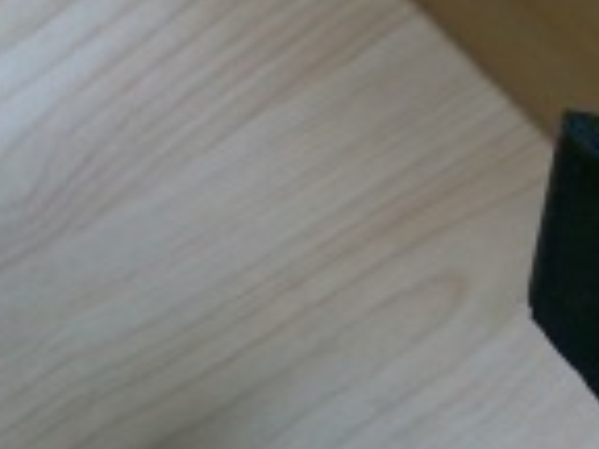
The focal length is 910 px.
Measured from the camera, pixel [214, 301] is sixteen centimetres away.
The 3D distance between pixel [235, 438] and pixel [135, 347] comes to two centimetres.
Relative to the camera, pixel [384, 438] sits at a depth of sixteen centimetres.
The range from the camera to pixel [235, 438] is fifteen centimetres.
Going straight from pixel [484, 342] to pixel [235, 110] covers six centimetres.
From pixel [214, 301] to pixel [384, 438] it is four centimetres.
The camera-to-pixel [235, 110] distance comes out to eighteen centimetres.
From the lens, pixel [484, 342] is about seventeen centimetres away.
